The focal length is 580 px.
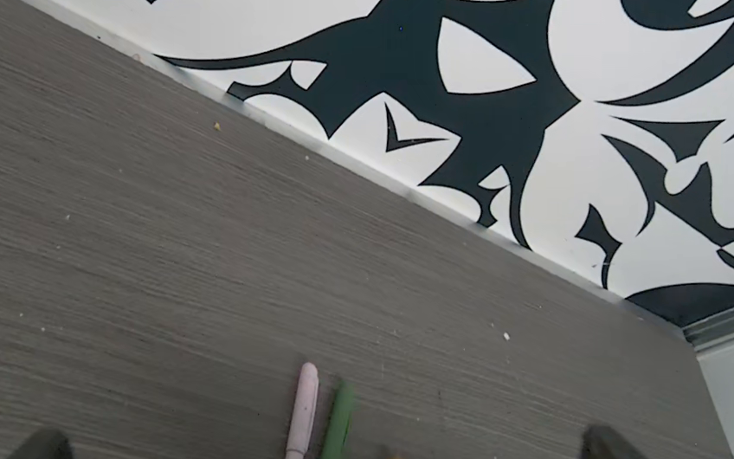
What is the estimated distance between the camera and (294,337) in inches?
18.45

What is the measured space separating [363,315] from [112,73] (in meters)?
0.290

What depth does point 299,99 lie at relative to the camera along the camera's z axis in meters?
0.573

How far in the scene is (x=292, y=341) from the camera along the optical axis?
1.525 feet

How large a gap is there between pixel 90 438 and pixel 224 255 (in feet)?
0.505

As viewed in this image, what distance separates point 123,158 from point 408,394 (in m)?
0.298

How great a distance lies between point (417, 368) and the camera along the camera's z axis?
1.768 feet

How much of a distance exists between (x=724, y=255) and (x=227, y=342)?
669 millimetres

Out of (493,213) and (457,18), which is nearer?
(457,18)

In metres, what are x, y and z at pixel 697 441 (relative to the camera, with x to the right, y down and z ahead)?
(0.391, 0.229, 0.781)

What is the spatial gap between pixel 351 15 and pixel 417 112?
0.429 feet

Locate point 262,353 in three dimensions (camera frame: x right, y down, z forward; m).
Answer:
(-0.078, 0.083, 0.444)

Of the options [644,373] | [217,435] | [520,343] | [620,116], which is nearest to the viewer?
[217,435]

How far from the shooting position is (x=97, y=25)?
495 millimetres

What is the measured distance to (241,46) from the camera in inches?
20.48

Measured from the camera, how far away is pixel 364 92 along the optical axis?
568 millimetres

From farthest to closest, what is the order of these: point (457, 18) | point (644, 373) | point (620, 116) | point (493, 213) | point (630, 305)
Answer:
point (630, 305) → point (644, 373) → point (493, 213) → point (620, 116) → point (457, 18)

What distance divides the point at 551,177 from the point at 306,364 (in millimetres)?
370

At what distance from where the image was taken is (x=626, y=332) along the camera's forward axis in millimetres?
795

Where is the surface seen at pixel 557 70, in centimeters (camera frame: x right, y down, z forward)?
(18.1, -14.4, 55.6)

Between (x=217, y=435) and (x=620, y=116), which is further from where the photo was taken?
(x=620, y=116)

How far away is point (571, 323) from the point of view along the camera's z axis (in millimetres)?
728

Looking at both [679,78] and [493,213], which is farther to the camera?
[493,213]
